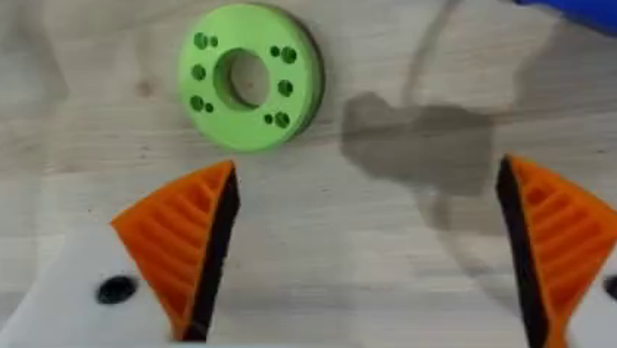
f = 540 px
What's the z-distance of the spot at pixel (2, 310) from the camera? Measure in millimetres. It's about 478 mm away.
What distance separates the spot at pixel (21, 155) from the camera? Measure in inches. Close to 16.9 in.
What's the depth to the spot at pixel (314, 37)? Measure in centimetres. It's roughly 32.3 cm from the lens.
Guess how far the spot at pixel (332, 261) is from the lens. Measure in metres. Approximately 0.355 m.
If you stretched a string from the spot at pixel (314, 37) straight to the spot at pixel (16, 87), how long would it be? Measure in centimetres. Close to 23.7 cm.
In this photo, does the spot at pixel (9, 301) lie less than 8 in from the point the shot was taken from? no
